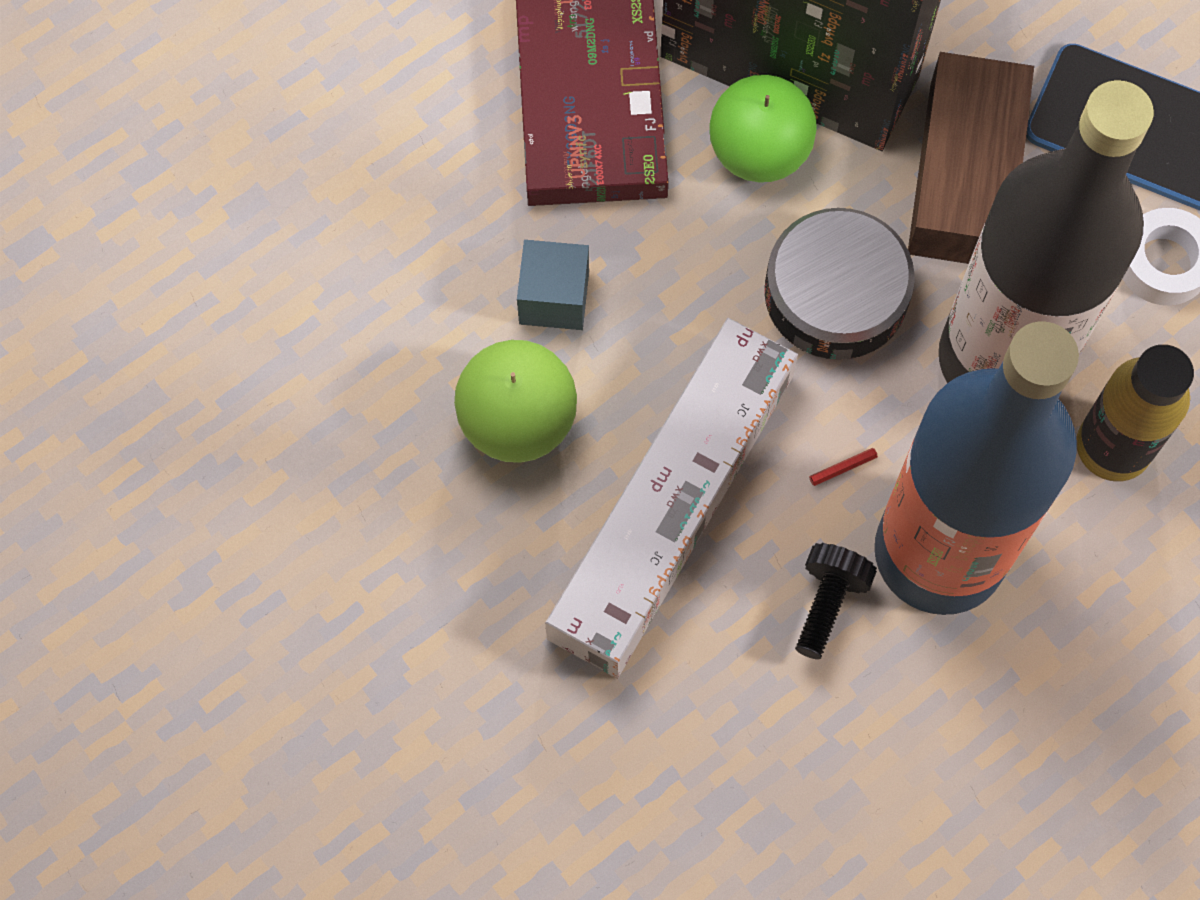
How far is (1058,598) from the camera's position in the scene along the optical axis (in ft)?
3.960

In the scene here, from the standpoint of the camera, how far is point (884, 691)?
1.190 m

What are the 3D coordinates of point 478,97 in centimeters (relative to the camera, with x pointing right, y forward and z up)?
(-7.4, 131.2, 21.6)

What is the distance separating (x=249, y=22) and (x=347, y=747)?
461 millimetres

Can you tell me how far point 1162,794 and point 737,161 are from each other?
0.432 m

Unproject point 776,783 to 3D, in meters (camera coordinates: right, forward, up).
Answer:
(0.097, 1.173, -0.183)

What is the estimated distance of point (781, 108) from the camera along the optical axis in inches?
49.00

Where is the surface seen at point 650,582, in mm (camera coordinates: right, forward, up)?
(28, 1170, -72)

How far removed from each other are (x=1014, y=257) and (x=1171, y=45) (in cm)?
33.0

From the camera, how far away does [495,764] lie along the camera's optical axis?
1.177 meters

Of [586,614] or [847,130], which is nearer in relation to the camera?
[586,614]

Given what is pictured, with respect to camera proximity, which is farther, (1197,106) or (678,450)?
(1197,106)

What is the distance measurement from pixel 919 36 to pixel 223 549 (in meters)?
0.488

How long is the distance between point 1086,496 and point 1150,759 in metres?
0.154

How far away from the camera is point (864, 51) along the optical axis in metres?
1.206

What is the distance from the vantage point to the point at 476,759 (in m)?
1.177

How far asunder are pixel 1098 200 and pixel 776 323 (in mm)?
269

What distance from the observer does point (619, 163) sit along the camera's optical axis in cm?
127.2

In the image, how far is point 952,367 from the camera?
1228 millimetres

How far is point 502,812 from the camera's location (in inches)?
45.98
